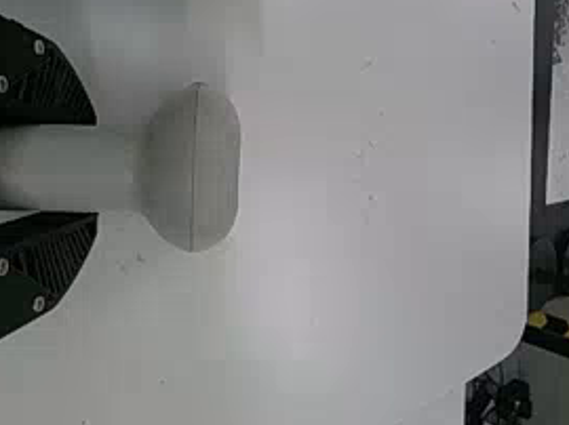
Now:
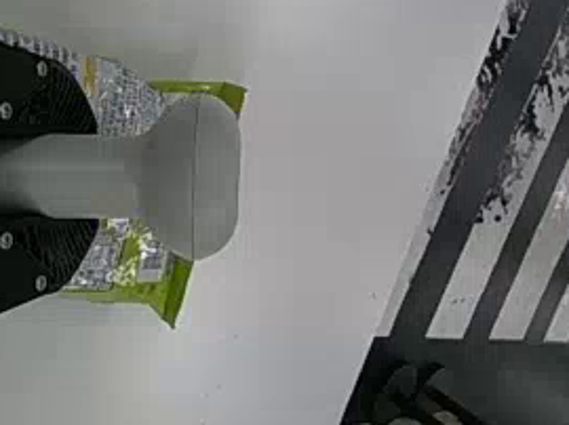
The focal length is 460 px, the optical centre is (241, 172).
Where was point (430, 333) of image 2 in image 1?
[550, 199]
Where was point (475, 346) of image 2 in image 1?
out of view
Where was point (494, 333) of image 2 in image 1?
out of view
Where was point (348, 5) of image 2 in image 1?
out of view
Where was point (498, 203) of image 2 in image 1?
out of view
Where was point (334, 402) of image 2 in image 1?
[517, 166]
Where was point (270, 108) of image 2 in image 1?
out of view
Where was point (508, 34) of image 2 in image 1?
out of view
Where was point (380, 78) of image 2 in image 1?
out of view
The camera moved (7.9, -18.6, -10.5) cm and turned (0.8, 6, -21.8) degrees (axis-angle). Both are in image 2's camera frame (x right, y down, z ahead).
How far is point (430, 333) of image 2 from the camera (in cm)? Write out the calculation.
Match in image 1: (550, 199)
Lens distortion: small
Without the rotation = (550, 199) rotated by (-0.8, -6, 21.8) degrees = (455, 301)
Disparity in y = 301 - 333 = -32 px
Pixels from centre = 301 - 172 = 129 px
Depth = (focal length * move down - pixels from centre * move ahead) / disparity = (460 * (-18.6) - 129 * (-10.5)) / (-32) = (-8556 - (-1354.5)) / (-32) = -7201.5 / (-32) = 225.0 cm
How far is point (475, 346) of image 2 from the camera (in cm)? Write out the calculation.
Match in image 1: out of view, so can't triangulate
Depth: about 260.5 cm
